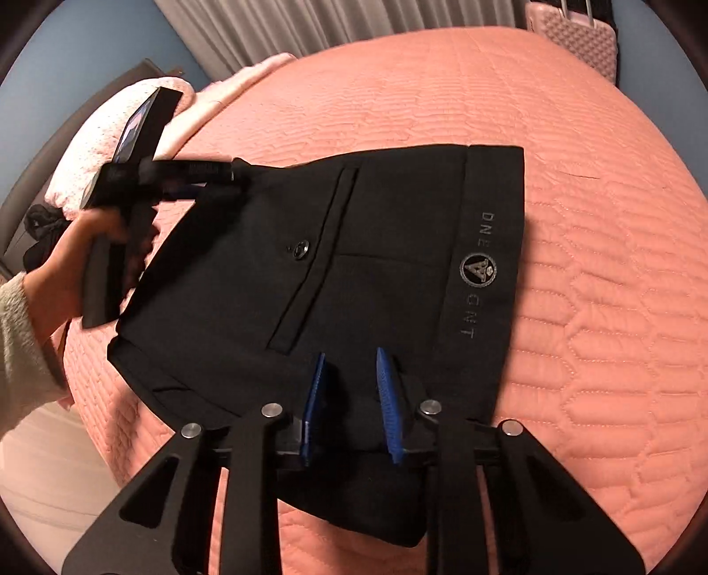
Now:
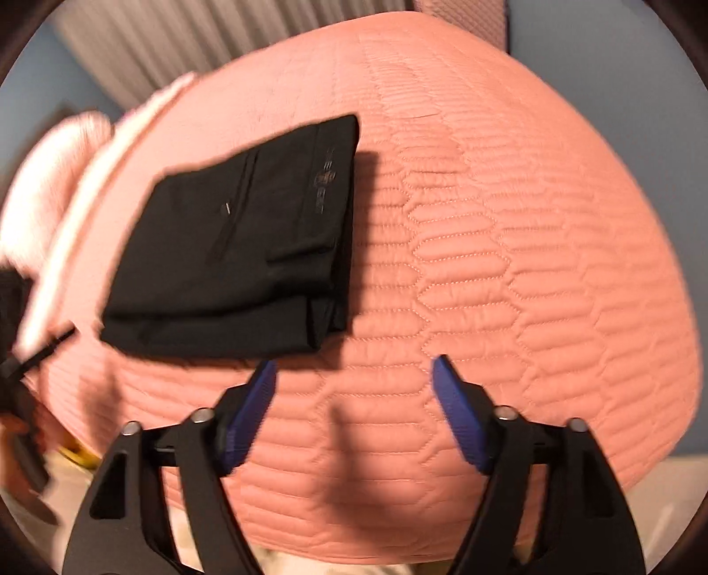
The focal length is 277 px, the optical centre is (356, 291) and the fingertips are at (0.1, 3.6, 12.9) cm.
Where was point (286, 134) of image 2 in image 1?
[411, 148]
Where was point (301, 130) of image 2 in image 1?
[436, 150]
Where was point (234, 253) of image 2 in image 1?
[315, 343]
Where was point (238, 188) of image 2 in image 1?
[325, 220]
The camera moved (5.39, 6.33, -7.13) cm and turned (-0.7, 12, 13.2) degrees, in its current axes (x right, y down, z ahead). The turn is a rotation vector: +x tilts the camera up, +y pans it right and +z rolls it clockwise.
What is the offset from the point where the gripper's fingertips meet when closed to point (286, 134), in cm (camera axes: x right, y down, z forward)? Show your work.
Same point in image 1: (411, 148)
Lens distortion: too large to triangulate
Estimated depth ~ 23.4 cm
Right of the camera ~ -6.8 cm
Down from the camera ~ -15.4 cm
From the fingertips = (right, down, depth) - fingertips = (-6.8, -15.4, 23.4) - (0.1, 3.6, 12.9) = (-6.9, -19.0, 10.5) cm
Between the fingers? no
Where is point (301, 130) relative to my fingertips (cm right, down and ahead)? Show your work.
Same point in image 1: (436, 150)
Lens distortion: too large to triangulate
Estimated depth ~ 22.9 cm
Right of the camera ~ -5.3 cm
Down from the camera ~ -15.4 cm
From the fingertips = (right, down, depth) - fingertips = (-5.3, -15.4, 22.9) - (0.1, 3.6, 12.9) = (-5.4, -19.0, 10.0) cm
Between the fingers? no
